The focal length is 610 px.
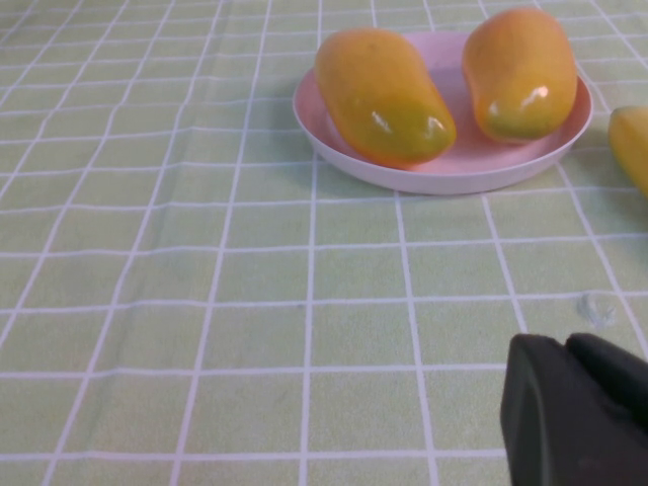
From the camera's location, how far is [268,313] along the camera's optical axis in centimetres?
29.1

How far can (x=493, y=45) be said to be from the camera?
14.69 inches

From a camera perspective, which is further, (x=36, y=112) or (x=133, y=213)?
(x=36, y=112)

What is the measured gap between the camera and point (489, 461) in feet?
0.749

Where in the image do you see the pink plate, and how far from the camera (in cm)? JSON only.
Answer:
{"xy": [446, 167], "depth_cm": 36.7}

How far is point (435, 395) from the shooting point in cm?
25.1

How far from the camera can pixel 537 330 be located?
27.2 cm

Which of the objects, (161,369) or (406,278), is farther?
(406,278)

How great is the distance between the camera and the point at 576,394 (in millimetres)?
88

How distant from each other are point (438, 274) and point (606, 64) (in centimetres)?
26.2

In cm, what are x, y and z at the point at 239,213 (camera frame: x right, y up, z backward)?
(-4.6, 2.2, -35.1)

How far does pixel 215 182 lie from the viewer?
1.232ft

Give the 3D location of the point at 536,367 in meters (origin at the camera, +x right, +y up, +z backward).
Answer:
(0.034, -0.018, -0.096)

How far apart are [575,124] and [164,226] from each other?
250mm

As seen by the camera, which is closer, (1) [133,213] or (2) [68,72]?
(1) [133,213]

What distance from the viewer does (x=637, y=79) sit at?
1.423ft

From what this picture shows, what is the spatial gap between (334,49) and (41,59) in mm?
299

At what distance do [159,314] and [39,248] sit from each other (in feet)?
0.309
